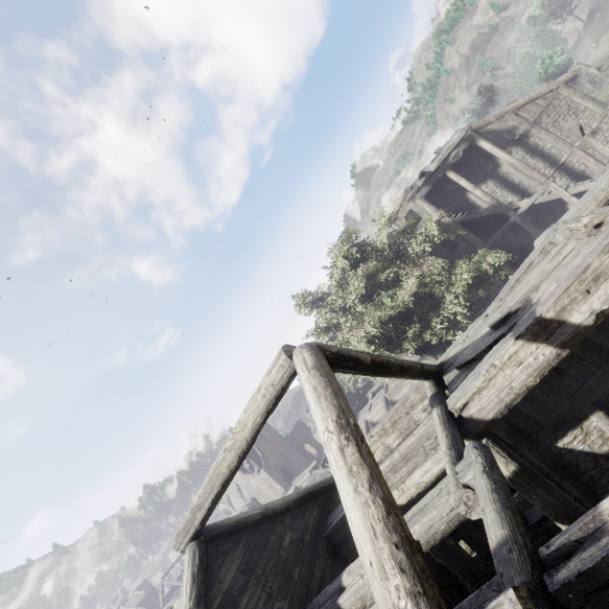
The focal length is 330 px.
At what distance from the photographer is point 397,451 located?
765 cm

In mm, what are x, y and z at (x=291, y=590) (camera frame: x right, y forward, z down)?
(-254, 6871, 5741)

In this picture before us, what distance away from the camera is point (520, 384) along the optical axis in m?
6.32

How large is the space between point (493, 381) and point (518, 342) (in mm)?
885

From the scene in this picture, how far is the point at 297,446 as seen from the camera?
162 ft

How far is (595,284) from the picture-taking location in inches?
230

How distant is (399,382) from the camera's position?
23.9 m

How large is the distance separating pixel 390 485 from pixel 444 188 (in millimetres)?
20477

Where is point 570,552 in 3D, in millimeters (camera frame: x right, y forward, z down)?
(2319, 3020, 2153)

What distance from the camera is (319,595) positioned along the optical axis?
21.1 feet

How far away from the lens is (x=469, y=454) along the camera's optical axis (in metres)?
5.17

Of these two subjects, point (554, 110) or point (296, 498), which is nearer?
point (296, 498)

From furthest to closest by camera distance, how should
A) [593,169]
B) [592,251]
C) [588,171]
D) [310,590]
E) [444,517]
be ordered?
[593,169]
[588,171]
[310,590]
[592,251]
[444,517]

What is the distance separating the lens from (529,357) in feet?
20.6

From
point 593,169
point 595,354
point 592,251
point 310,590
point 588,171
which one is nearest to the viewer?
point 592,251

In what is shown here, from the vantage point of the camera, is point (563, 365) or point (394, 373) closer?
point (394, 373)

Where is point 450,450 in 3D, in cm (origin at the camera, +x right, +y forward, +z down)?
(245, 573, 245)

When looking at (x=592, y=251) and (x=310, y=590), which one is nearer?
(x=592, y=251)

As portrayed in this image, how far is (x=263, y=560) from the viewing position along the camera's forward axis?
23.3ft

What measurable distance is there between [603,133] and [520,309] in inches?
792

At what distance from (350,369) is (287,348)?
1268mm

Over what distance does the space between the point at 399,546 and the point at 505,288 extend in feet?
25.3

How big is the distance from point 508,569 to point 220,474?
14.4 feet
